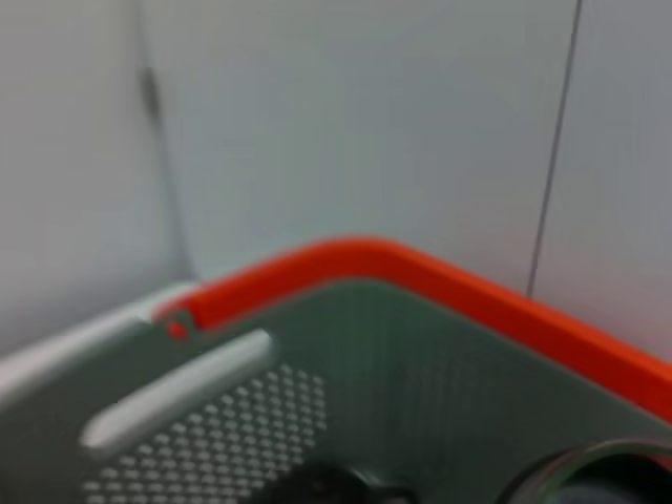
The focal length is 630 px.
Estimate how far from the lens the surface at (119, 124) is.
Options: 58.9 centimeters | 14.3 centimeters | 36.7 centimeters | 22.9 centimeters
58.9 centimeters
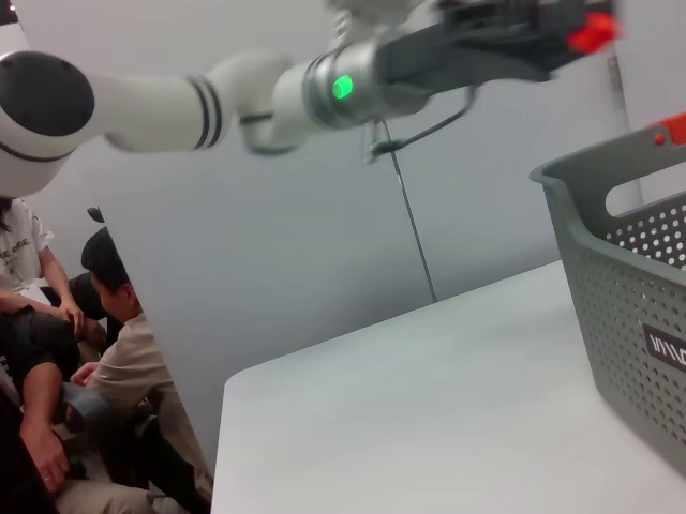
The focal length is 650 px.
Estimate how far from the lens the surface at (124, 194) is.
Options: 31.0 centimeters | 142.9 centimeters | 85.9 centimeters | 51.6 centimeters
85.9 centimeters
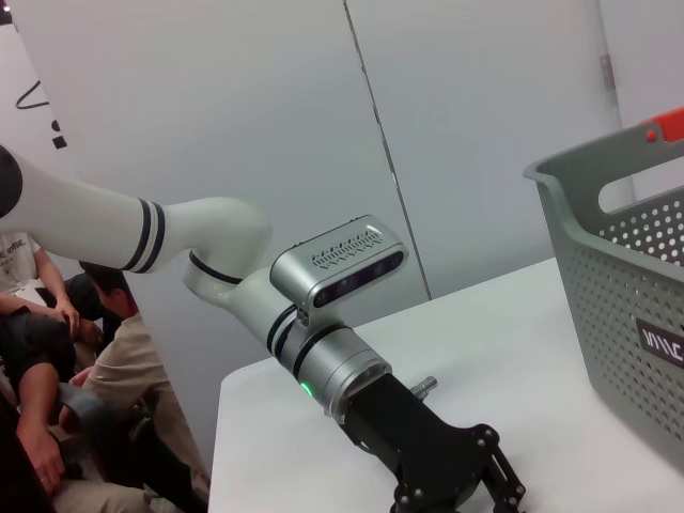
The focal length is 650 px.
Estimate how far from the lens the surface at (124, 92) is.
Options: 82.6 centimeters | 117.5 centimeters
82.6 centimeters
